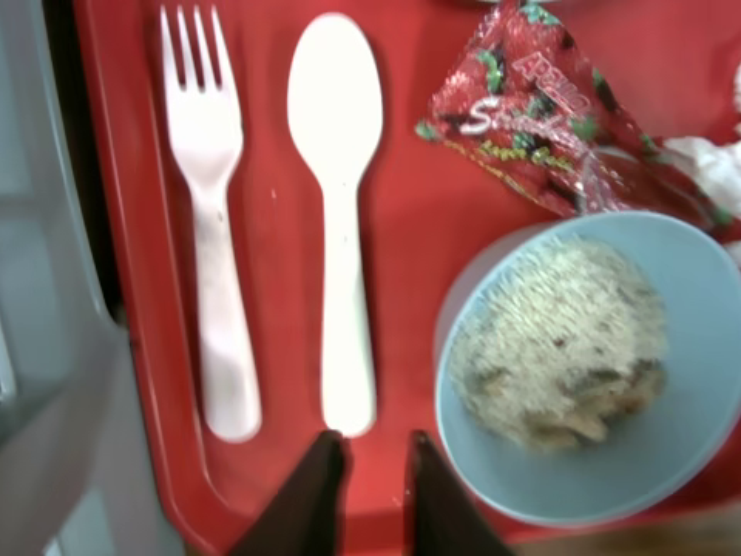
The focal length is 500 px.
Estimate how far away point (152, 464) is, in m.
0.20
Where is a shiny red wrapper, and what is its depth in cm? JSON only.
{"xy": [525, 110], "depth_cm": 18.2}
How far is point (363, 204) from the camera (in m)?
0.19
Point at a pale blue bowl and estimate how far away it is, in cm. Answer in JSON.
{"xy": [584, 487], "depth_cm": 20.0}
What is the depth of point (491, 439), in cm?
21.2
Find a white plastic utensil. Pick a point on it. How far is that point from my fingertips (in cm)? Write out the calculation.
Where the fingertips would meet: pixel (372, 456), depth ≈ 9.5 cm
White plastic utensil: pixel (203, 107), depth ≈ 17.3 cm
Forward = object depth - fingertip depth = 17.3 - 9.5 = 7.8 cm
Right of the fingertips ≈ -5.9 cm
Down from the fingertips ≈ -9.3 cm
Distance = sqrt(forward^2 + right^2 + down^2) = sqrt(7.8^2 + (-5.9)^2 + (-9.3)^2) = 13.5 cm
